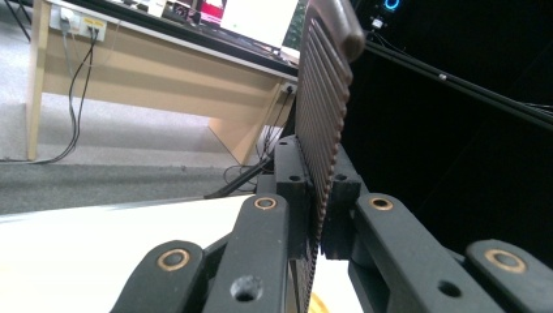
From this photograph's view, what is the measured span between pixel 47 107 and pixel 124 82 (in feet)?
2.287

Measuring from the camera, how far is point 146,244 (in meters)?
0.336

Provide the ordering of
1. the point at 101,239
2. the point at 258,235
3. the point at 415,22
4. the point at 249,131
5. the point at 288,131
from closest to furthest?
1. the point at 258,235
2. the point at 101,239
3. the point at 415,22
4. the point at 288,131
5. the point at 249,131

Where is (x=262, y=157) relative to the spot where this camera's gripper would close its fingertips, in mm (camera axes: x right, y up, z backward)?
(-102, 4, -1826)

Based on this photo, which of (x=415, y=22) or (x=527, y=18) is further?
(x=415, y=22)

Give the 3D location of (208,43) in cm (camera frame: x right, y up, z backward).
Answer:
(-24.3, 40.3, -100.6)

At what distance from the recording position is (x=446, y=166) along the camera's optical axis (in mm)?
1063

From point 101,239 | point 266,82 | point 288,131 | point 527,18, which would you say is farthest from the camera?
point 266,82

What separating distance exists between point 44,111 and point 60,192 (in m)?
0.677

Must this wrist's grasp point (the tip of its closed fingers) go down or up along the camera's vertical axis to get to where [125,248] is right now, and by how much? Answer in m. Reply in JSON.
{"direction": "down", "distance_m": 0.097}

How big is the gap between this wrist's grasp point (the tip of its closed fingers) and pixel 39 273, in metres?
0.292

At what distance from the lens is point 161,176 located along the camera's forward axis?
151.4 centimetres

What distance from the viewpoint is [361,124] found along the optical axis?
4.259 feet

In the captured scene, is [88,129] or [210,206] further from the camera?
[88,129]

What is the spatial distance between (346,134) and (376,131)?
150mm

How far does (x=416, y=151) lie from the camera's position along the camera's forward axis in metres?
1.138

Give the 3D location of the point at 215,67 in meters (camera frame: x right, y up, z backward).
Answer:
(-0.315, 0.467, -1.474)

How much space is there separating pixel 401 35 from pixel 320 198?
1.321m

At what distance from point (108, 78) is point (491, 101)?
4.878 feet

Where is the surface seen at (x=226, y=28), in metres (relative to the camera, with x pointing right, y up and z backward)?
(-0.295, 0.759, -1.663)

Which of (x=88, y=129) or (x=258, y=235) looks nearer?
(x=258, y=235)

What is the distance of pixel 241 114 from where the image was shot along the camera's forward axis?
1.743m

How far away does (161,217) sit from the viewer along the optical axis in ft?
1.260

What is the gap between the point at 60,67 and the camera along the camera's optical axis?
111.9cm

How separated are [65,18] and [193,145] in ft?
3.338

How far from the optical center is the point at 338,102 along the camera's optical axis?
6.3cm

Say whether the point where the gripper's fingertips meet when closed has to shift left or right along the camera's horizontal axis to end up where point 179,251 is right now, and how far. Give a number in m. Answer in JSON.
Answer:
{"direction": "left", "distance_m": 0.031}
